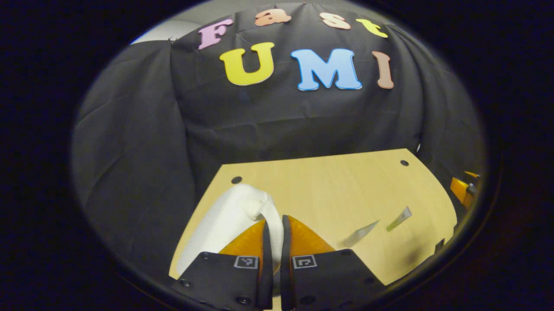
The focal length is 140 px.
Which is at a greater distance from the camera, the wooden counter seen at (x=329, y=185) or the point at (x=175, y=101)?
The point at (x=175, y=101).

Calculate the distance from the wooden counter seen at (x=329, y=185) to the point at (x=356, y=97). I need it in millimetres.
About 755 millimetres.

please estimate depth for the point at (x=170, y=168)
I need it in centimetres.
About 90.7 centimetres.

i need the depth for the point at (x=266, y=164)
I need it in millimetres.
About 863 millimetres.

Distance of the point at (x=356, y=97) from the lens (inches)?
About 31.4 inches.

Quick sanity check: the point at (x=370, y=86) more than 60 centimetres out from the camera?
Yes.

